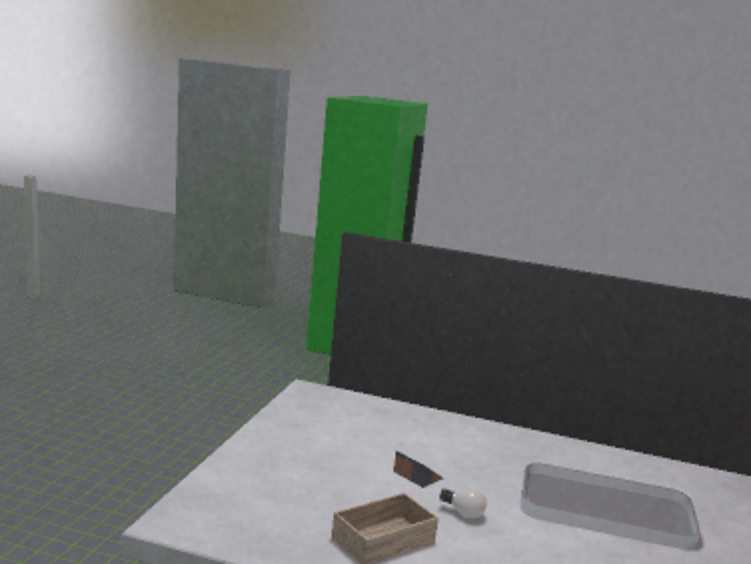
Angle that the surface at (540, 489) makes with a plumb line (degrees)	89
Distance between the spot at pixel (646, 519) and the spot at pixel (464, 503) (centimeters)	24
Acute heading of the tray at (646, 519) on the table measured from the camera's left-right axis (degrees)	13
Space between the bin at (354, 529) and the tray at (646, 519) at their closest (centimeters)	14
